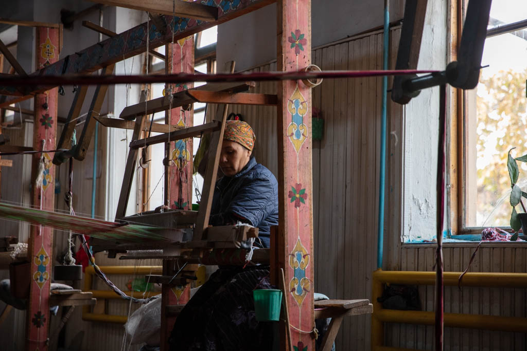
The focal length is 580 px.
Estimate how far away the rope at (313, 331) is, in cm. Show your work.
Edges: (287, 324), (320, 335)
Actual span ≈ 15.7 cm
Span in the image = sqrt((320 - 287)^2 + (335 - 324)^2) = 35 px
Depth = focal length * actual span / span in the image = 580 * 15.7 / 35 = 260.2 cm
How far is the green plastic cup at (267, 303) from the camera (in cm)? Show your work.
Edges: (267, 289), (267, 321)
Actual span ≈ 13.6 cm
Span in the image = 321 - 289 = 32 px
Depth = focal length * actual span / span in the image = 580 * 13.6 / 32 = 246.5 cm
